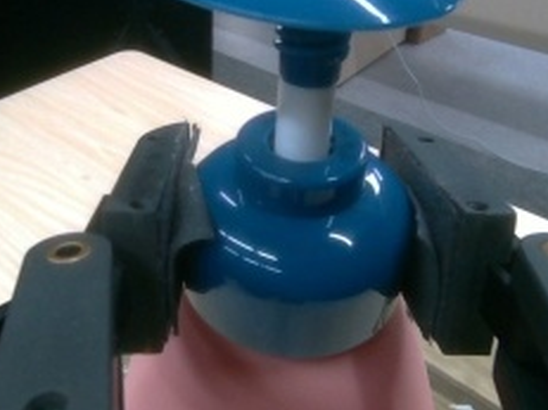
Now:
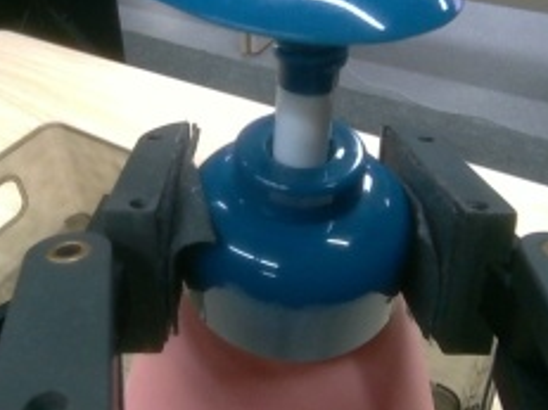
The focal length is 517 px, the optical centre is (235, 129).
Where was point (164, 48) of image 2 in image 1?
[245, 71]
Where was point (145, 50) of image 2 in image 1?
[227, 71]
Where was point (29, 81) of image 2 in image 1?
[164, 103]
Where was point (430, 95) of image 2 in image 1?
[511, 149]
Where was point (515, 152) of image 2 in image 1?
out of view
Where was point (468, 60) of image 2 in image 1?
out of view
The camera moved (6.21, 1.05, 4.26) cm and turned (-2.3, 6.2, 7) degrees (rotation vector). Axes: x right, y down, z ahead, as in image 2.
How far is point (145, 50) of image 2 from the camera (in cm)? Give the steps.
In image 1: (227, 71)
Lens distortion: small
Corrected for the turn = (227, 71) rotated by (2.3, -6.2, -7) degrees = (162, 54)
Disparity in x = 162 - 145 = 17 px
Pixels from centre = 162 - 235 = -73 px
Depth = (focal length × move right - pixels from centre × move ahead) / disparity = (517 × 6.21 - (-73) × 4.26) / 17 = (3210.57 - (-310.98)) / 17 = 3521.55 / 17 = 207.2 cm
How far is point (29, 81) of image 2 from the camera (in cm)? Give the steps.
In image 1: (164, 103)
Lens distortion: small
Corrected for the turn = (164, 103) rotated by (2.3, -6.2, -7) degrees = (102, 94)
Disparity in x = 102 - 29 = 73 px
Pixels from centre = 102 - 235 = -133 px
Depth = (focal length × move right - pixels from centre × move ahead) / disparity = (517 × 6.21 - (-133) × 4.26) / 73 = (3210.57 - (-566.58)) / 73 = 3777.15 / 73 = 51.7 cm
